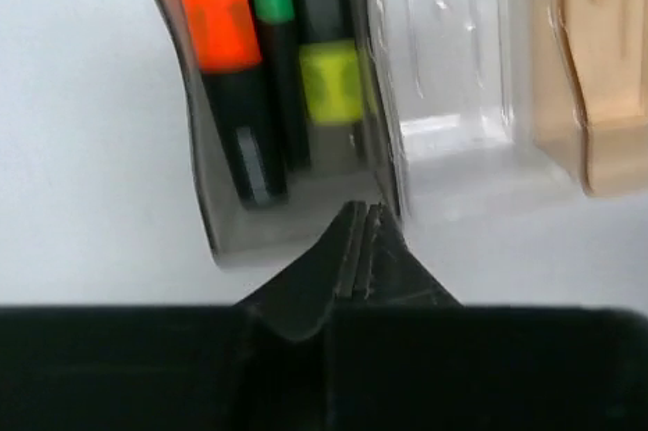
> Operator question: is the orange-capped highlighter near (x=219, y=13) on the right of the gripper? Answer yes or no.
No.
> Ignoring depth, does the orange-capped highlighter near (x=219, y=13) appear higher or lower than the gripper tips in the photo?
Higher.
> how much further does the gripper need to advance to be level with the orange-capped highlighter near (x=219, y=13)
About 10.2 centimeters.
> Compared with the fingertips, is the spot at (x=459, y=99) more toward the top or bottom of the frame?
Top.
